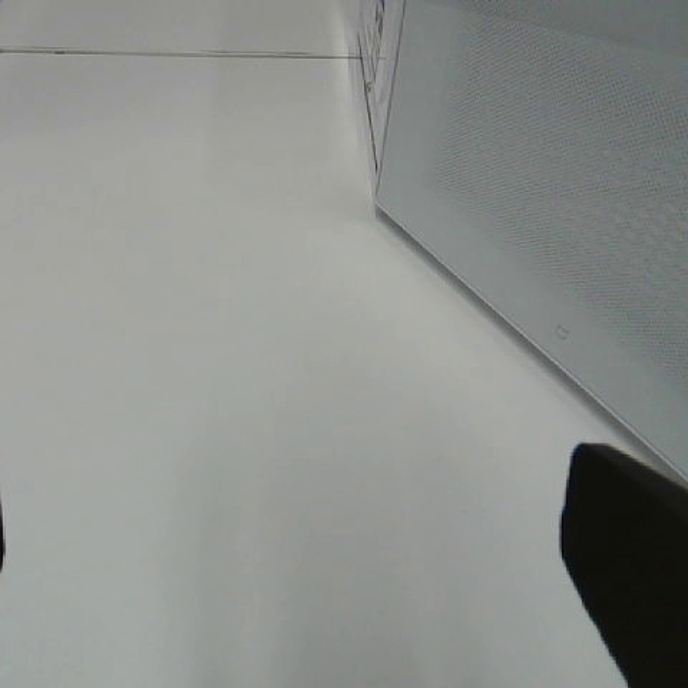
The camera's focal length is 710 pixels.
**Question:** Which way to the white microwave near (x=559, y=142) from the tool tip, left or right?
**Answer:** Right, that's it.

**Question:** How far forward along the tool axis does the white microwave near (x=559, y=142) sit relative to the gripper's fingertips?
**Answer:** It's 26.5 cm.

